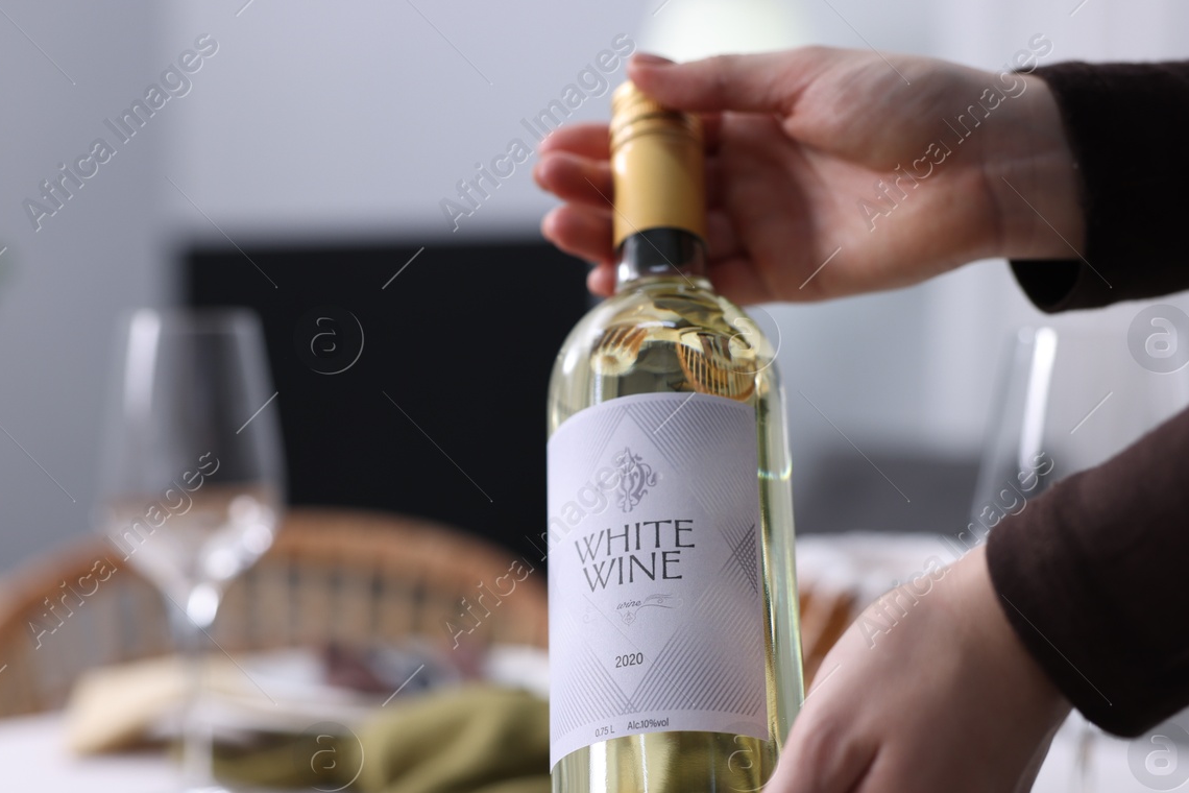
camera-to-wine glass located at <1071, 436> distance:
34.8 inches.
